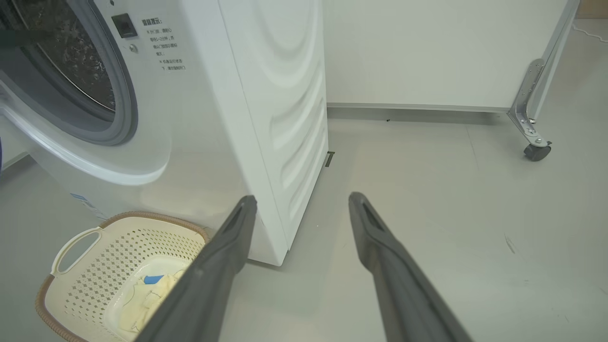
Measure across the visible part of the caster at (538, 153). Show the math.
Physical size ≈ 6.5 cm
Endpoints: (524, 152), (547, 154)
Size in the image = √((547 − 524)² + (154 − 152)²) = 23 px
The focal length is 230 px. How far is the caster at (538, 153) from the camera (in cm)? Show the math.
Depth = focal length × physical size ÷ size in the image = 230 × 6.5 ÷ 23 = 65.0 cm
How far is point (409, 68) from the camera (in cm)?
80.3
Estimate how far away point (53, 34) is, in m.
0.415
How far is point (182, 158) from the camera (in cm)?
33.1
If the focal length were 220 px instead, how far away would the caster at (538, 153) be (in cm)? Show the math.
Depth = focal length × physical size ÷ size in the image = 220 × 6.5 ÷ 23 = 62.2 cm
